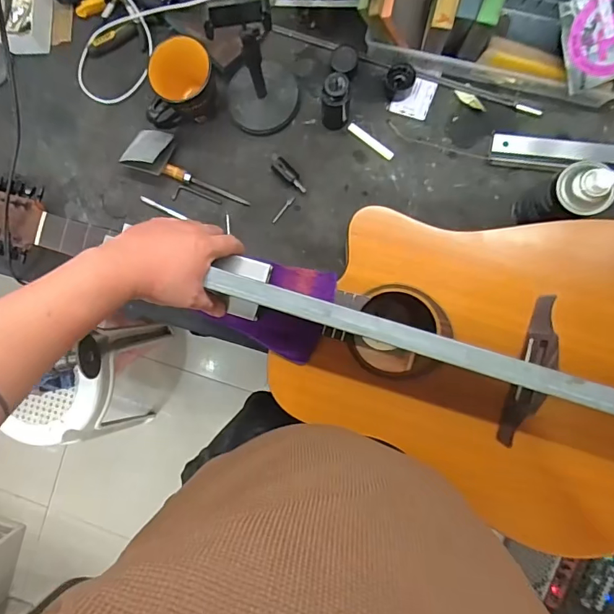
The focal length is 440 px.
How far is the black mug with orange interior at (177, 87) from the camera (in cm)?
63.7
